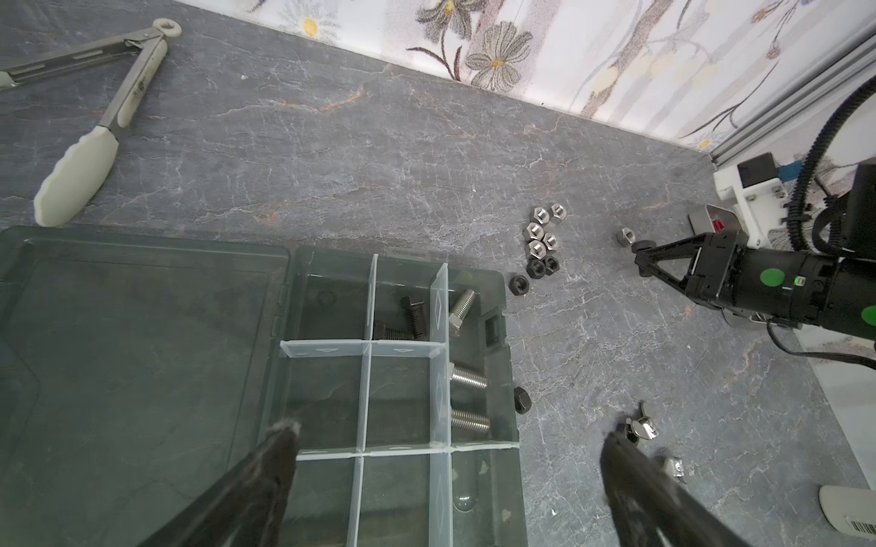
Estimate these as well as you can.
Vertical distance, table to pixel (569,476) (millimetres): 0
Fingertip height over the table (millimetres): 202
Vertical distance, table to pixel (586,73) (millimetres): 47
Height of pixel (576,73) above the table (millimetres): 42
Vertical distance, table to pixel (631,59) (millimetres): 86
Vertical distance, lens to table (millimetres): 303
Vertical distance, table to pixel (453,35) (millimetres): 38
